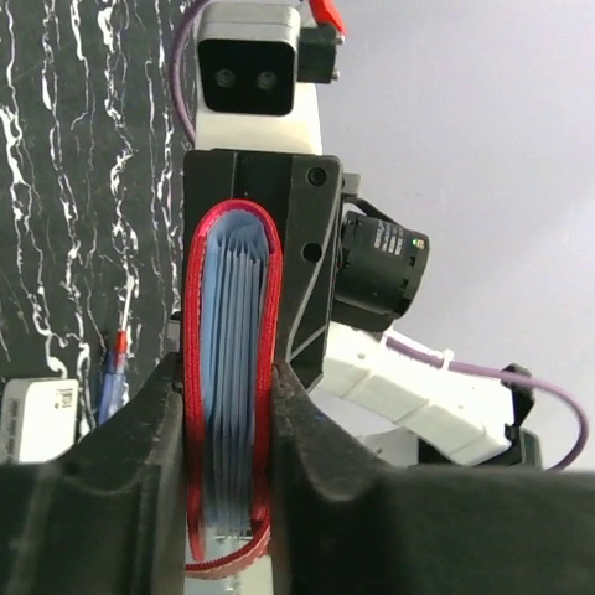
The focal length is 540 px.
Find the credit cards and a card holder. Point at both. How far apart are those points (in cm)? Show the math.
Credit cards: at (229, 360), depth ≈ 12.4 cm
Card holder: at (232, 248), depth ≈ 12.7 cm
Difference in the image plane ≈ 2.6 cm
Depth difference = 12.7 − 12.4 = 0.3 cm
Distance = √(difference in the image plane² + depth difference²) = √(2.6² + 0.3²) = 2.6 cm
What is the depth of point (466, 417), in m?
0.388
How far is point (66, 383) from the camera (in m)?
0.467
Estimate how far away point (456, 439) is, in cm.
40.3
